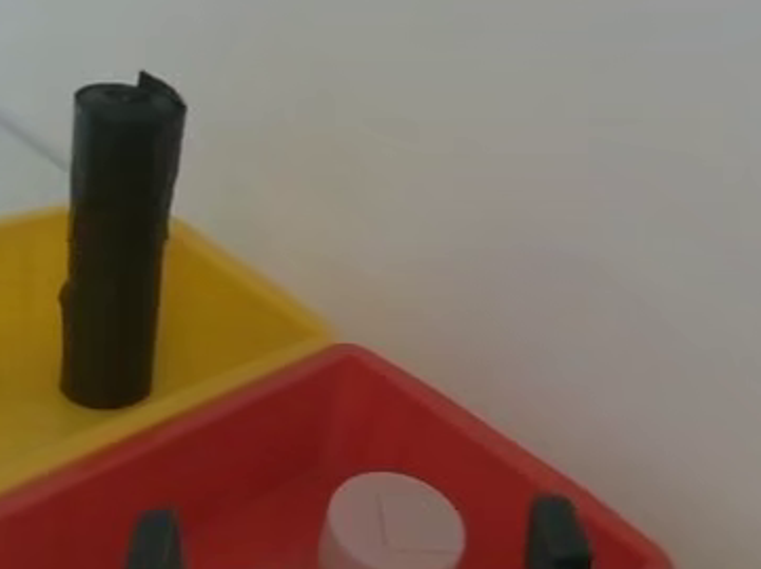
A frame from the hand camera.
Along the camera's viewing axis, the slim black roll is 33.6 cm out.
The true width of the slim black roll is 4.1 cm.
